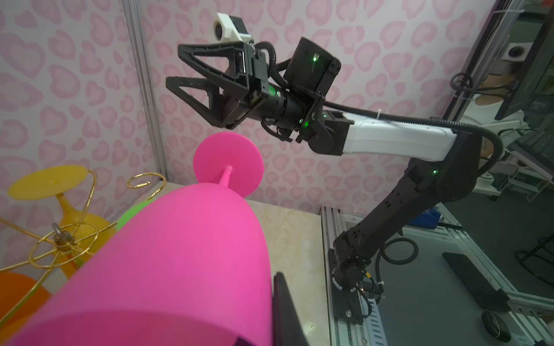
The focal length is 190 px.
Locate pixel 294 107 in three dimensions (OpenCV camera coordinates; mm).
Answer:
(39, -98, 309)

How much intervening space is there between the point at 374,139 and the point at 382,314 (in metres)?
0.451

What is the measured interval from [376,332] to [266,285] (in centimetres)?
57.0

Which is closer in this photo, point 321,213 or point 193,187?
point 193,187

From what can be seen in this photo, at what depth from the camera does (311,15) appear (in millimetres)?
560

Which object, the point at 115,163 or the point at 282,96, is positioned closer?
the point at 282,96

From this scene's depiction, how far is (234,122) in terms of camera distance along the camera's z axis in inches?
11.32

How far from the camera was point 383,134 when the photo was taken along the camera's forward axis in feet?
1.014

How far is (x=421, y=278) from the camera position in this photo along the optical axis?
1.960 ft

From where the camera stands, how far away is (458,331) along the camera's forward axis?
487mm

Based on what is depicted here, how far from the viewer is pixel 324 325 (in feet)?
1.531

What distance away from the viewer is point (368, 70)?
595 millimetres

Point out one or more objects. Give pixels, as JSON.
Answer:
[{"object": "bowl", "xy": [179, 255]}]

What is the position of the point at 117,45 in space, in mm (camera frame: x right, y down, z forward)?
(-470, -371, 599)

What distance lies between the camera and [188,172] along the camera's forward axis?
2.917 feet

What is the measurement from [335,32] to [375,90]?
8.07 inches

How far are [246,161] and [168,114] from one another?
73.7cm

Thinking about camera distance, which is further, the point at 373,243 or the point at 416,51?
the point at 416,51
